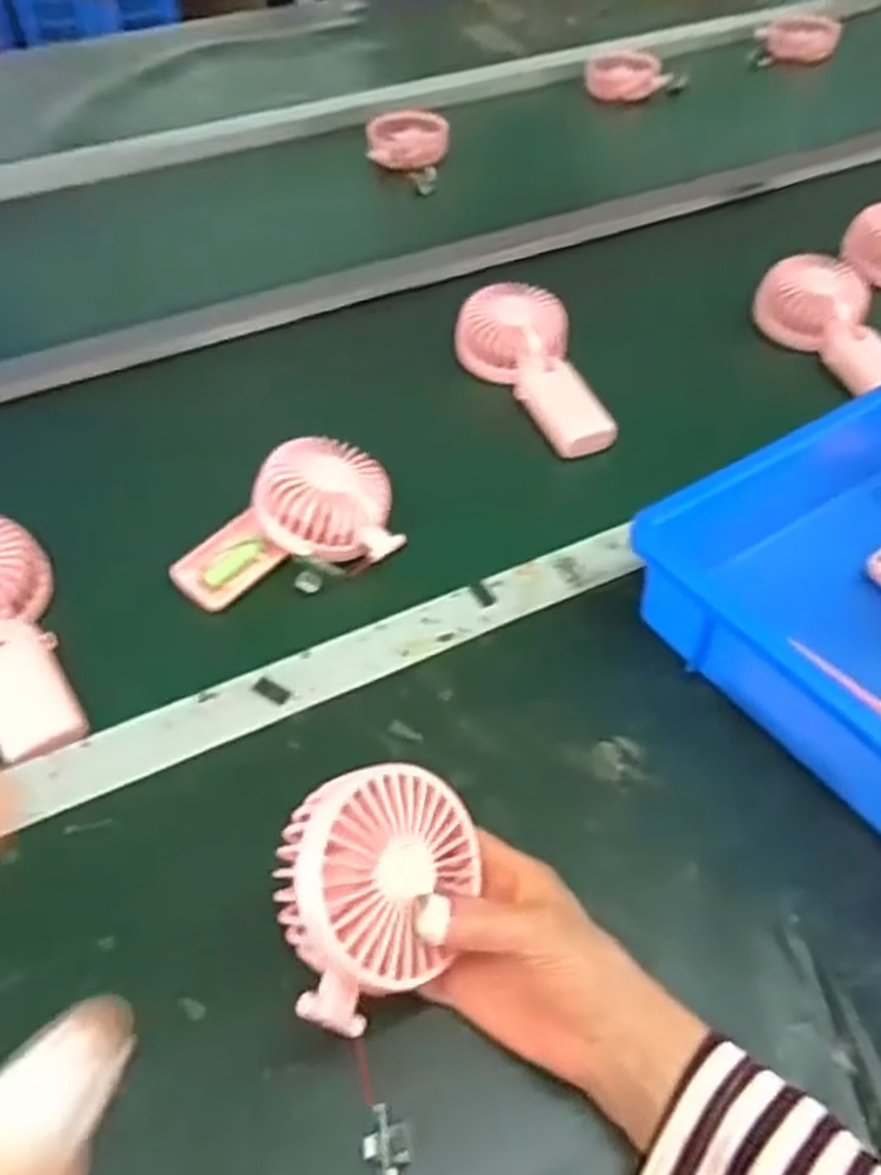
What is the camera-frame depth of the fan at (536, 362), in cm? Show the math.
Edges: (492, 284), (569, 460)
Real size across the view ≈ 15.5 cm
Size in the image = √((569 - 492)² + (460 - 284)²) = 192 px
Focal length ≈ 910 px
Distance = focal length · real size / size in the image = 910 · 15.5 / 192 = 73.5 cm
